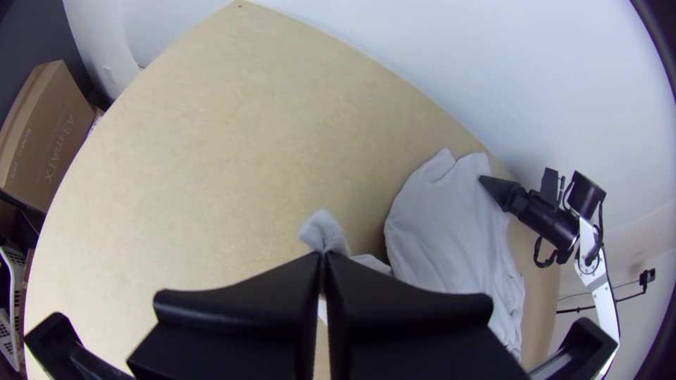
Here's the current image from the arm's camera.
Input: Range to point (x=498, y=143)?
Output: 18.3 in
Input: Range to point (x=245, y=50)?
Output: 11.9 in
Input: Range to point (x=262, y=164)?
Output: 10.2 in
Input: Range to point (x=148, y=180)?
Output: 8.2 in
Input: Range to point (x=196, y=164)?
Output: 9.2 in
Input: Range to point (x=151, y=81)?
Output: 9.3 in
